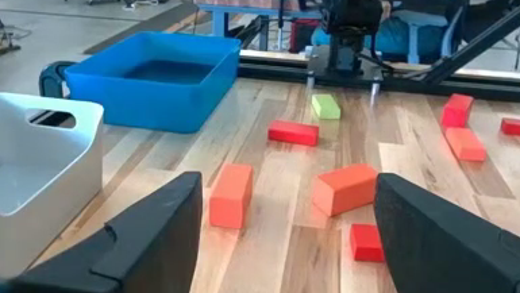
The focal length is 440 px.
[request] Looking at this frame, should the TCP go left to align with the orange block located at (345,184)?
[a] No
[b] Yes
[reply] a
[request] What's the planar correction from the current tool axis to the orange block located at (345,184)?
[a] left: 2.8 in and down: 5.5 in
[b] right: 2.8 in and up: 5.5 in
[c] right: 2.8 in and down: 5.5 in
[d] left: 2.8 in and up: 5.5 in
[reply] c
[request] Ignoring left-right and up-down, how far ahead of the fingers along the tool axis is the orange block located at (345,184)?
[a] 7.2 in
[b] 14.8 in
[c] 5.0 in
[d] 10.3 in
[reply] d
